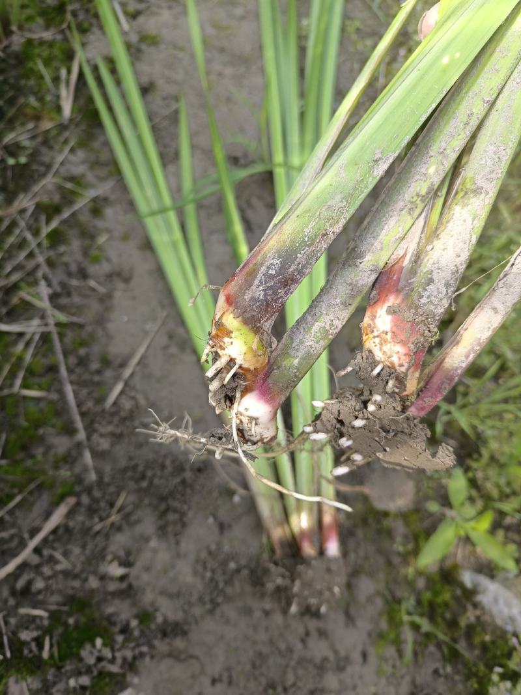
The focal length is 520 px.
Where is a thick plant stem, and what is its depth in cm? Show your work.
Location: (389, 299)
Edges: (402, 393), (464, 151)
Size in pixels = √((464 − 402)² + (393 − 151)²) = 250 px
Physical size ≈ 10.8 cm
Distance from the camera = focal length × physical size / size in pixels = 520 × 10.8 / 250 = 22.5 cm
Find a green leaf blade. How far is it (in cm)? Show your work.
Location: (438, 543)
Edges: (419, 568), (455, 521)
Size in pixels = √((455 − 419)² + (568 − 521)²) = 59 px
Physical size ≈ 3.6 cm
Distance from the camera = focal length × physical size / size in pixels = 520 × 3.6 / 59 = 31.7 cm
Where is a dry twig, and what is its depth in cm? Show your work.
Location: (68, 382)
Edges: (41, 280), (94, 480)
Size in pixels = √((94 − 41)² + (480 − 280)²) = 207 px
Physical size ≈ 14.1 cm
Distance from the camera = focal length × physical size / size in pixels = 520 × 14.1 / 207 = 35.4 cm
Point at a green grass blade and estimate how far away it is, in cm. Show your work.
Location: (138, 198)
Edges: (74, 37), (199, 351)
Size in pixels = √((199 − 74)² + (351 − 37)²) = 338 px
Physical size ≈ 21.8 cm
Distance from the camera = focal length × physical size / size in pixels = 520 × 21.8 / 338 = 33.5 cm
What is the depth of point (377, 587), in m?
0.33
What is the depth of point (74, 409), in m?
0.35
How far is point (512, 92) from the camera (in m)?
0.22
